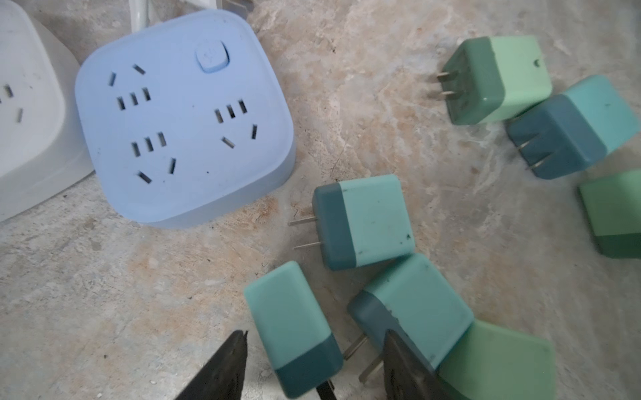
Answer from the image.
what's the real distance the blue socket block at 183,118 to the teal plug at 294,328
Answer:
10.7 centimetres
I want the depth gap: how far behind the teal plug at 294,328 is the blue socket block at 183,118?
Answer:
2.1 centimetres
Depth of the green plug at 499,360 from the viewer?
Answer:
10.5 centimetres
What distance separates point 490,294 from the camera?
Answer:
13.4 centimetres
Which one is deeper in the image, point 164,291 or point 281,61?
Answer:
Point 281,61
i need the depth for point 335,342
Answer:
9.2 centimetres
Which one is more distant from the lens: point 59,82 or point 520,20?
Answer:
Point 520,20
